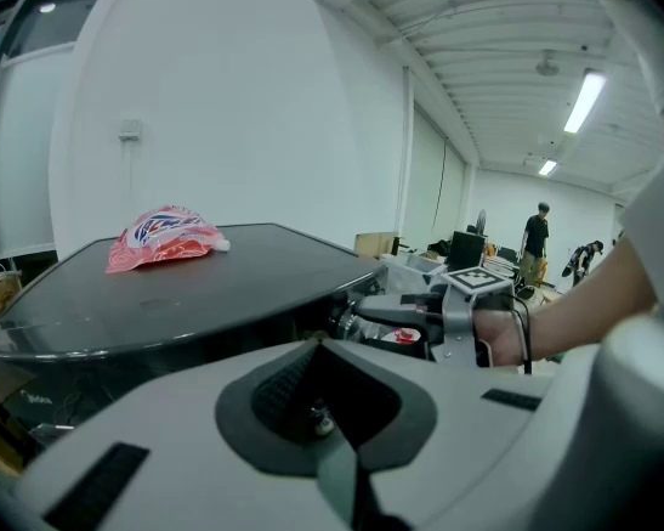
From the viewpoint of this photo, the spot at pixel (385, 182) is 56 inches away.
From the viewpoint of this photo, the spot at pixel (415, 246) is 94 inches away.
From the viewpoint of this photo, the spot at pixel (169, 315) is 5 inches away.
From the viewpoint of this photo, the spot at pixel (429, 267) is 62 inches away.
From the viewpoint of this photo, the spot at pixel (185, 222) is 12 inches away.
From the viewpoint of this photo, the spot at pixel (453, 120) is 79 inches away.
